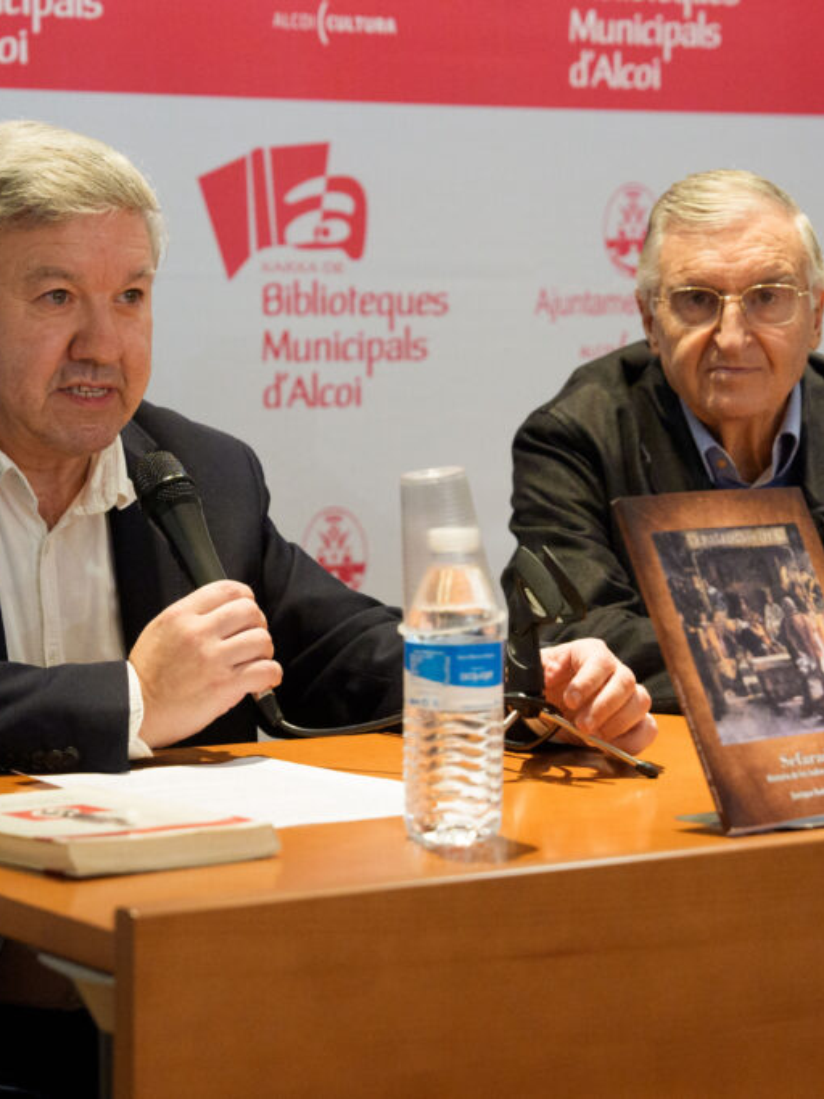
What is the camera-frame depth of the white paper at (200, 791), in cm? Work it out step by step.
Edge pixels: (40, 779), (403, 809)
True span across the view ≈ 35.3 cm
Apparent span = √((403 − 40)² + (809 − 779)²) = 364 px
Focal length ≈ 1820 px
Depth = focal length × true span ÷ apparent span = 1820 × 35.3 ÷ 364 = 176.5 cm
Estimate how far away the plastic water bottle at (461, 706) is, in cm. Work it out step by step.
Edge pixels: (453, 527), (453, 847)
True span across the view ≈ 26.1 cm
Apparent span = 847 − 527 = 320 px
Depth = focal length × true span ÷ apparent span = 1820 × 26.1 ÷ 320 = 148.4 cm
